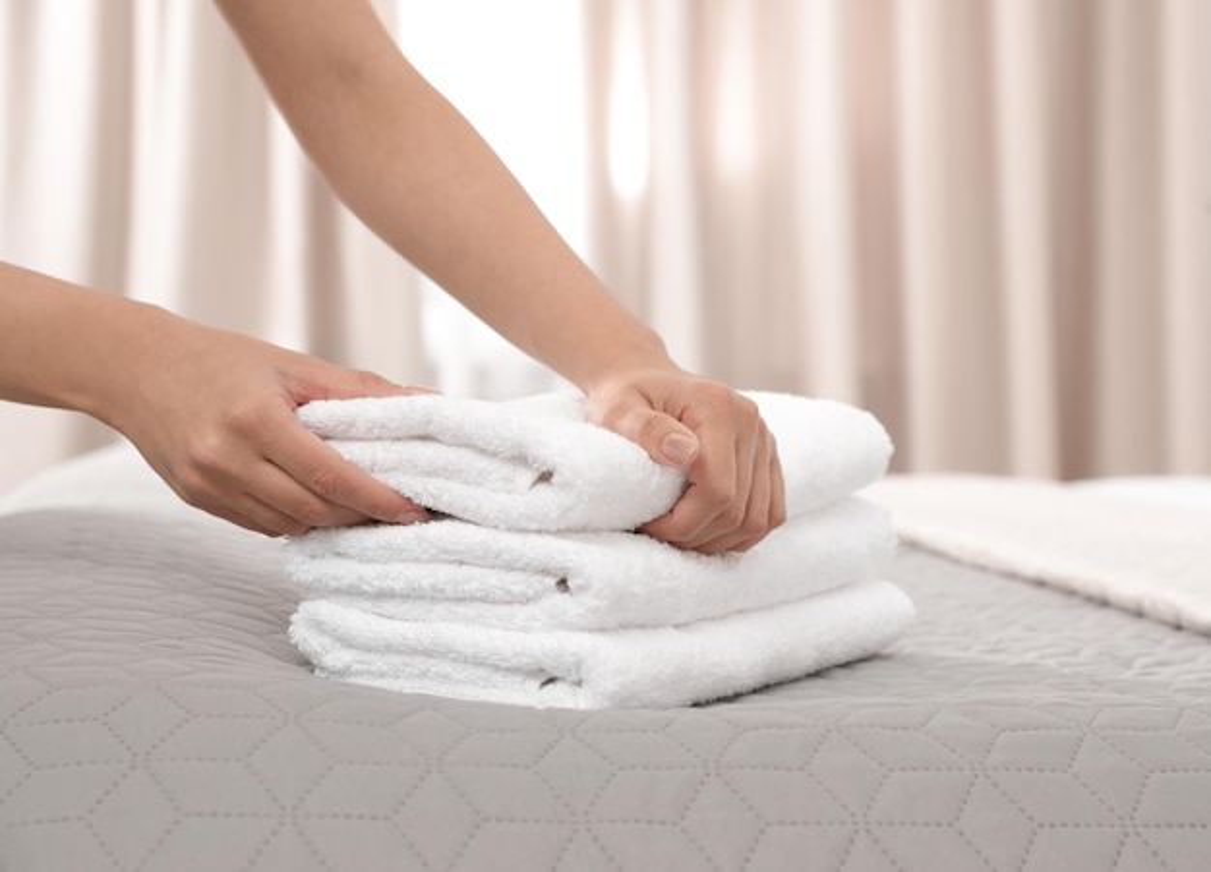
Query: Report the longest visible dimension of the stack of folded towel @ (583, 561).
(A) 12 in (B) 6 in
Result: (A) 12 in
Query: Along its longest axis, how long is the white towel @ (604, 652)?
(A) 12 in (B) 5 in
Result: (A) 12 in
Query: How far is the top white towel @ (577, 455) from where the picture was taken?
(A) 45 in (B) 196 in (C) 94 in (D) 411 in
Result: (A) 45 in
